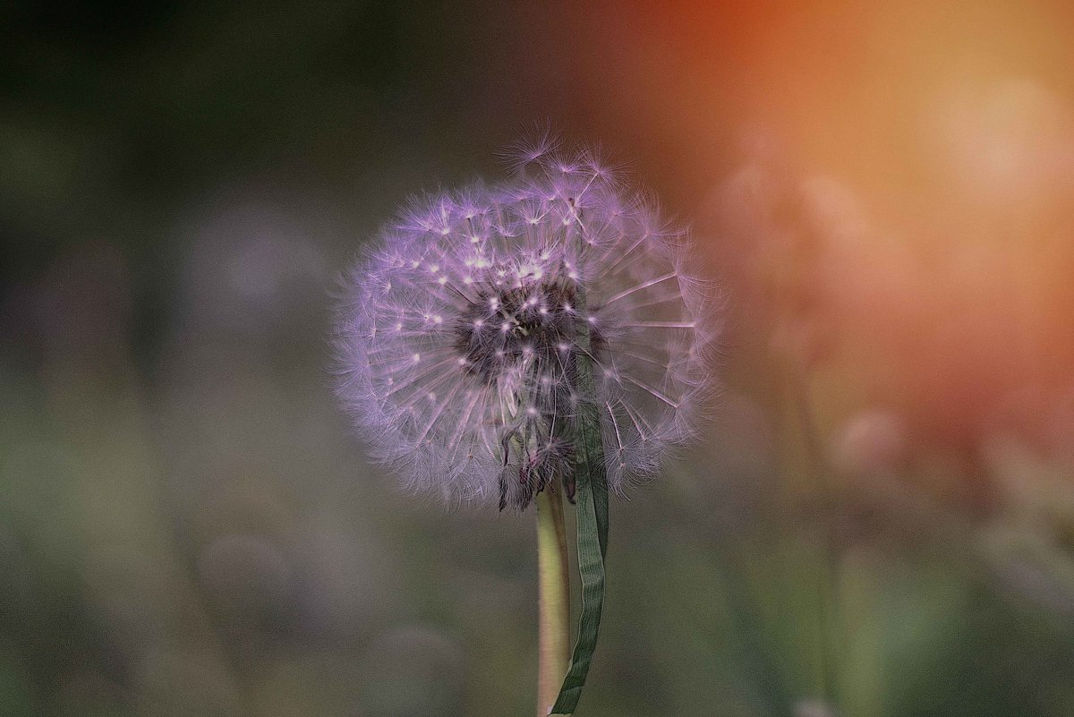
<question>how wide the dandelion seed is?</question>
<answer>approximately 4.5 centimetres</answer>
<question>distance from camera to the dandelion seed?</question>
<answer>approximately 13.3 centimetres</answer>
